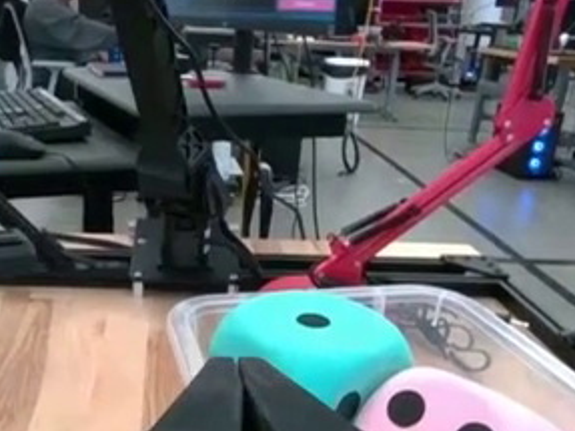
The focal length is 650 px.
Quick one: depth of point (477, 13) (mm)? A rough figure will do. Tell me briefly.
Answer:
The distance between the lens and point (477, 13) is 5719 mm.
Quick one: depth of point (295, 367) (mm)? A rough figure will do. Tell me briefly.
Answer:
The distance between the lens and point (295, 367) is 301 mm.
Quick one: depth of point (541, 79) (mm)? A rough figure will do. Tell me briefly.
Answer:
The distance between the lens and point (541, 79) is 639 mm.
